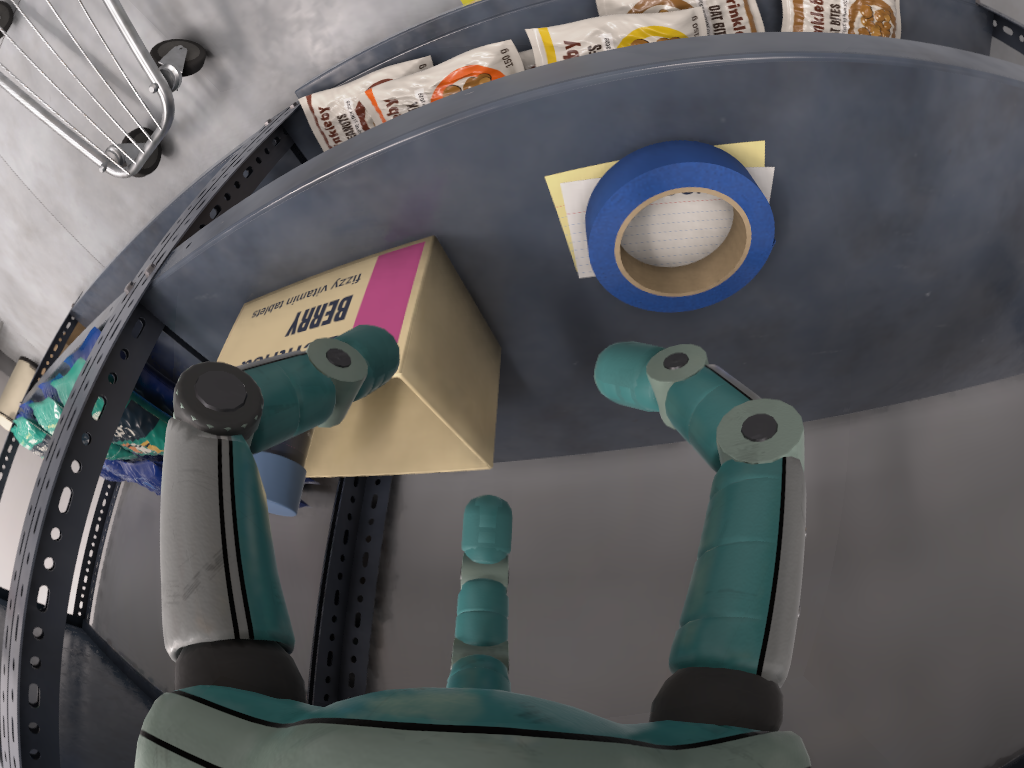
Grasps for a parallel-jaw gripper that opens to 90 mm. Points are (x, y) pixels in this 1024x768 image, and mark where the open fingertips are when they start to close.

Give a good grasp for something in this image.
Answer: [[577, 261], [638, 239]]

